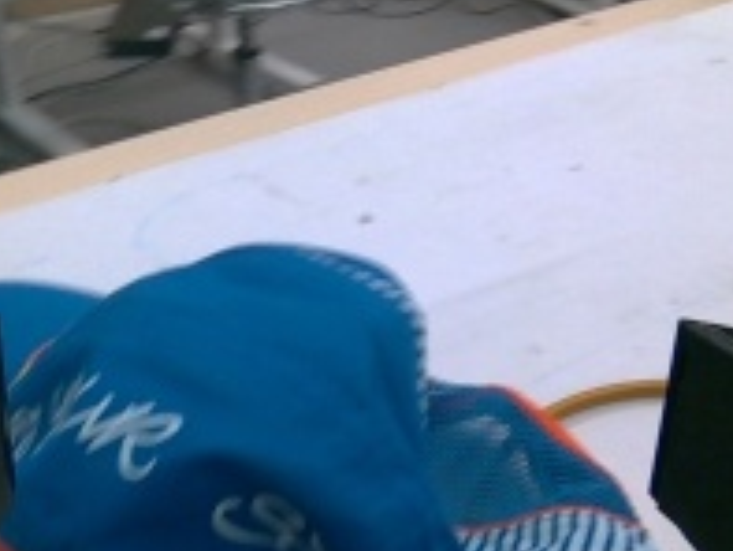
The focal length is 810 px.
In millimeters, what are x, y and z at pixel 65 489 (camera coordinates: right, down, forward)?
(-41, 29, 104)

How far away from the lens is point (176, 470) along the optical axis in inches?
4.33

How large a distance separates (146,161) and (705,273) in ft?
0.847

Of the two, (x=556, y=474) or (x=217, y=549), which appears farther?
(x=556, y=474)

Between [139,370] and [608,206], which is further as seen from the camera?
[608,206]

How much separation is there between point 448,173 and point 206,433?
0.986ft

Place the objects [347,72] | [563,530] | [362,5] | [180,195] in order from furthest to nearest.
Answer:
[362,5] > [347,72] > [180,195] > [563,530]

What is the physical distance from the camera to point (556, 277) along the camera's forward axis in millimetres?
336

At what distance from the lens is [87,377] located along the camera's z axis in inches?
4.77

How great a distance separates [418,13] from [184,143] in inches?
84.65

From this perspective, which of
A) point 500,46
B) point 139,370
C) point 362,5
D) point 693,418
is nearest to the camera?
point 693,418

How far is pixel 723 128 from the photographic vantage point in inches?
17.75

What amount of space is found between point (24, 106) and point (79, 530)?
1.795 meters

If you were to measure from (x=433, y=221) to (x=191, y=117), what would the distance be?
1.570 m

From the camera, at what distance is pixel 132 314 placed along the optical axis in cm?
13.1

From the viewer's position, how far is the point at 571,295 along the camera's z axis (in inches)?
12.82

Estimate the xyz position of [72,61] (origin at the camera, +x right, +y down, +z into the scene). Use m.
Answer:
(-0.779, -0.567, 2.080)

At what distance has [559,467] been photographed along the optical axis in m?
0.195

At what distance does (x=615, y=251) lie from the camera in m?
0.353

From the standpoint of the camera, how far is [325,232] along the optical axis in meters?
0.351

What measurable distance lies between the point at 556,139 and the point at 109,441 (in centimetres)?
35.5

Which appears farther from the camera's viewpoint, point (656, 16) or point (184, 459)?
point (656, 16)

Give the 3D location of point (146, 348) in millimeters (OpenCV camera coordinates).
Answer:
(-36, 12, 127)
